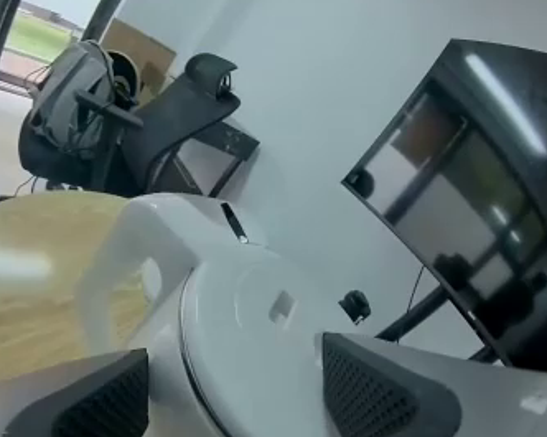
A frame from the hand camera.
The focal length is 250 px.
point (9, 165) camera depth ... 35.7 inches
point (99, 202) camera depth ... 15.7 inches
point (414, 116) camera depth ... 30.2 inches
